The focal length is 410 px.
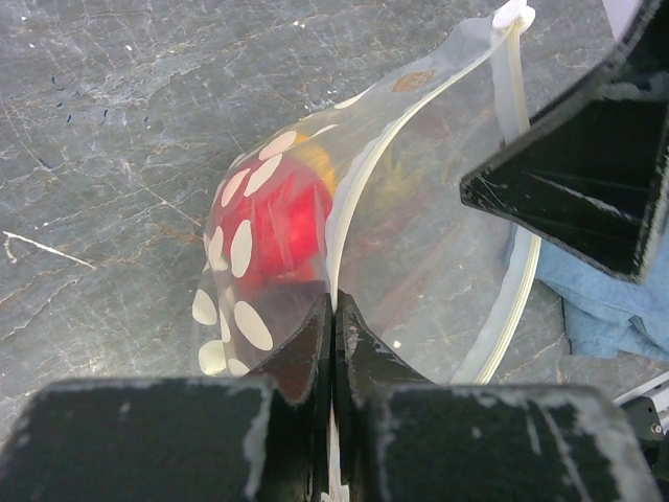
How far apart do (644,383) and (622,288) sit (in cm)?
15.4

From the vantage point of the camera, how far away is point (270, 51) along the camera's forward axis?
0.403 metres

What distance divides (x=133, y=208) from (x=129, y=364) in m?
0.128

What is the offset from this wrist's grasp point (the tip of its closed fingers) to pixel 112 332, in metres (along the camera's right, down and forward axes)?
(-0.180, 0.046, 0.174)

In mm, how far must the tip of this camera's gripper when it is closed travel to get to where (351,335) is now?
46

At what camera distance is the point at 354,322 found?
114 millimetres

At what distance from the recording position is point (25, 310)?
30.6cm

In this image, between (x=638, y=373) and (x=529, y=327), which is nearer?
(x=529, y=327)

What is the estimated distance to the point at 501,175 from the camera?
6.36 inches

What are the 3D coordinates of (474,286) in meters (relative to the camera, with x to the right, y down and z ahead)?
(0.143, 0.038, 0.439)

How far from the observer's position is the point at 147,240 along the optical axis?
0.341 metres

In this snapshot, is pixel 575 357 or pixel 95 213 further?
pixel 575 357

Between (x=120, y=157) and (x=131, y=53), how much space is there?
0.097m

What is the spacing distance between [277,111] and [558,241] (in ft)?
1.020

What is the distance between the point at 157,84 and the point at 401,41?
0.872 feet

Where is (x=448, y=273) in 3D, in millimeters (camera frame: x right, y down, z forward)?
(114, 24, 430)

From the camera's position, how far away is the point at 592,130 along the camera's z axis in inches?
4.95

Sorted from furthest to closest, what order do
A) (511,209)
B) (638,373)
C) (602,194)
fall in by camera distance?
(638,373)
(511,209)
(602,194)

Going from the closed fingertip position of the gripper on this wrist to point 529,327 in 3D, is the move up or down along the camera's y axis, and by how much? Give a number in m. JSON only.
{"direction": "down", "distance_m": 0.068}

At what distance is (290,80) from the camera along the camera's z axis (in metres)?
0.405

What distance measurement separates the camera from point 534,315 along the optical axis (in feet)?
1.509

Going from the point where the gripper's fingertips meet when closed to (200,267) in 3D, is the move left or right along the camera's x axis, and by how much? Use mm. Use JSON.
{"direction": "left", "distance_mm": 119}

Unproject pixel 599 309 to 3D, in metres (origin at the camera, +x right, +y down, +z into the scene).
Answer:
(0.280, 0.063, 0.437)

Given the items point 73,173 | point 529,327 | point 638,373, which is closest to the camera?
point 73,173

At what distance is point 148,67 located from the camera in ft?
1.189

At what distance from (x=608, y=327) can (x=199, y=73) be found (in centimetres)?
50.7

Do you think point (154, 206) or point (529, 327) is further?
point (529, 327)
